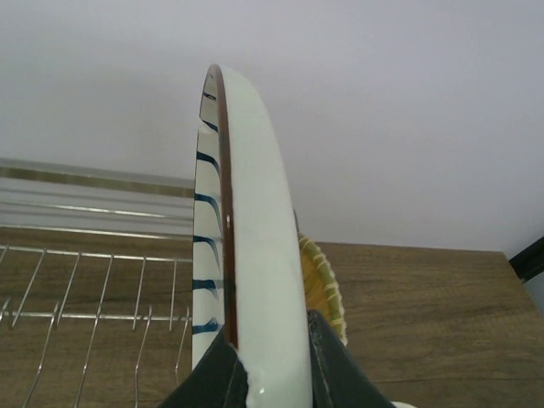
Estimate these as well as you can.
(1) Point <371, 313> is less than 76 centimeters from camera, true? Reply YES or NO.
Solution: YES
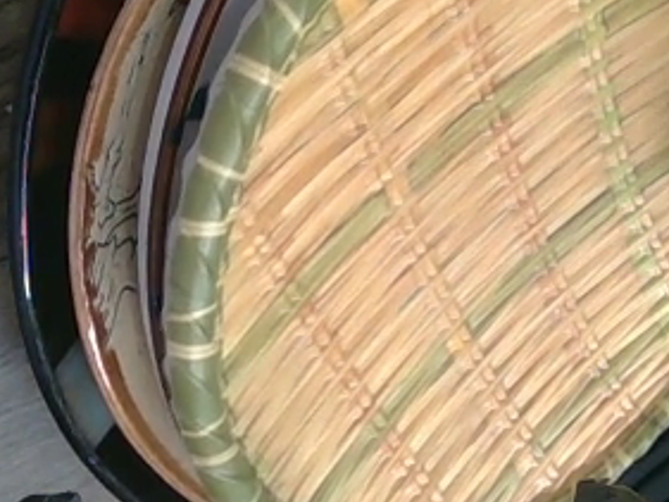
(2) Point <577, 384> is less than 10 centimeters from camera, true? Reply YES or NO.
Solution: NO
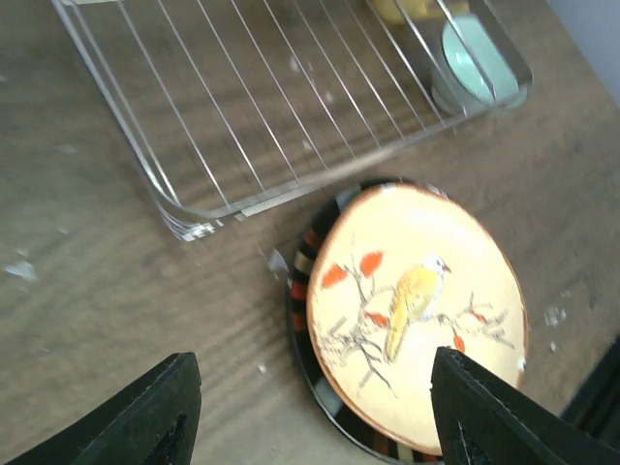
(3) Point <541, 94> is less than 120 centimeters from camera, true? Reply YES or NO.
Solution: YES
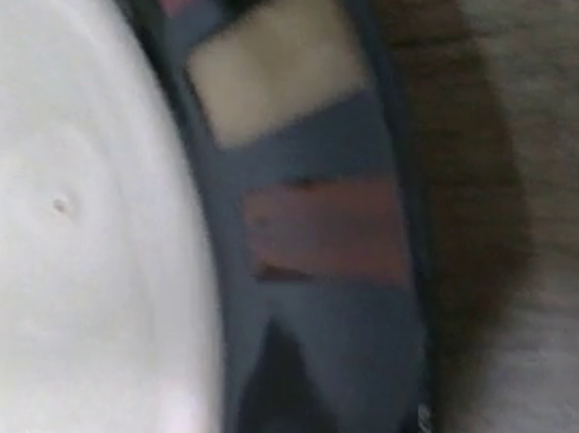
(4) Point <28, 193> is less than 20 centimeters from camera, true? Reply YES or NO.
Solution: YES
